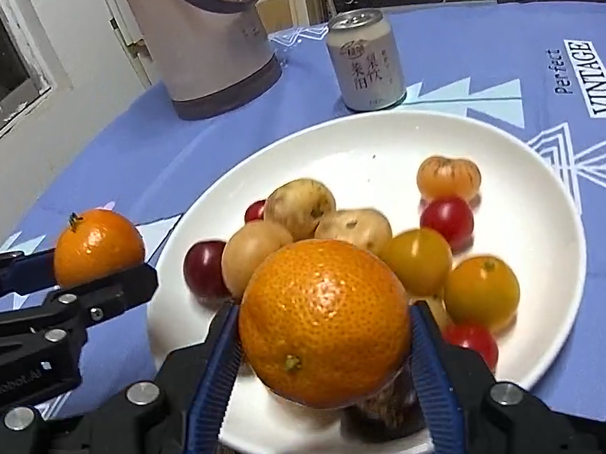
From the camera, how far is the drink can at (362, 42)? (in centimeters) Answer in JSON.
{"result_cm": 36.1}
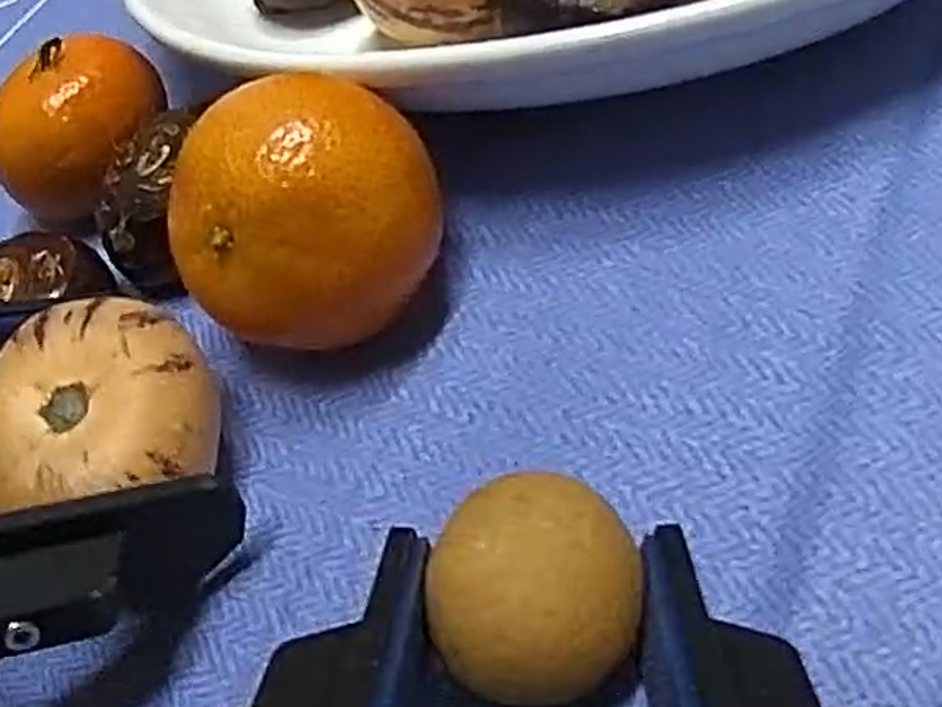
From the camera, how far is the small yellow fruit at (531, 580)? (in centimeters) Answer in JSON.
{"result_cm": 10.5}
